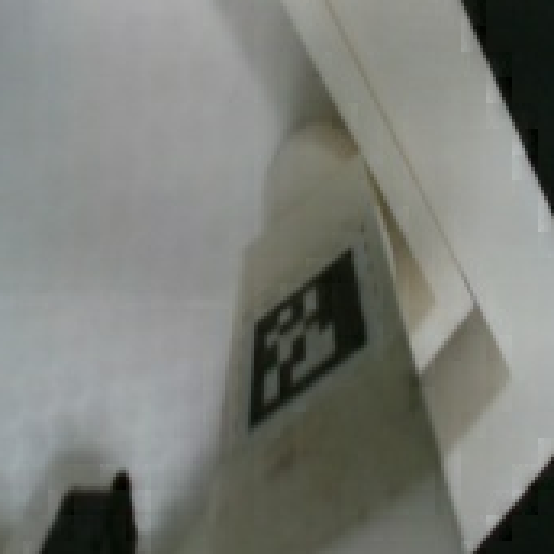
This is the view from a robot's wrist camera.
Q1. depth of the spot at (x=230, y=107)
Use centimetres.
A1. About 14.4 centimeters from the camera.

Q2. Depth of the spot at (x=175, y=333) from the viewer? Use centimetres.
A2. Roughly 16.2 centimeters from the viewpoint.

Q3. Which is farther out, the spot at (x=420, y=401) or the spot at (x=104, y=201)?
A3. The spot at (x=104, y=201) lies farther out.

Q4. For this photo, is the spot at (x=243, y=53) or the spot at (x=487, y=104) closer to the camera?
A4. The spot at (x=487, y=104) is in front.

